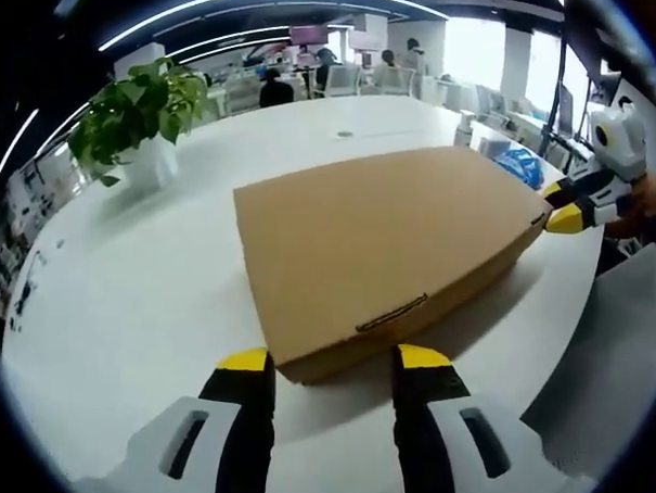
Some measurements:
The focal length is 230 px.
- extra camera distance the spot at pixel (188,281) compared to the shoe box near (381,238) (cm): 10
- closer: the spot at pixel (260,142) or the big white table near (142,270): big white table near (142,270)
- the spot at pixel (169,118) depth value (cm): 30
- additional distance the spot at pixel (431,123) beyond the spot at pixel (211,253) (cm): 37
- depth reading for the spot at pixel (229,139) (cm): 58
- distance the shoe box near (381,238) to the big white table near (142,270) (cm): 32
- the spot at pixel (324,80) z-depth (cm): 209
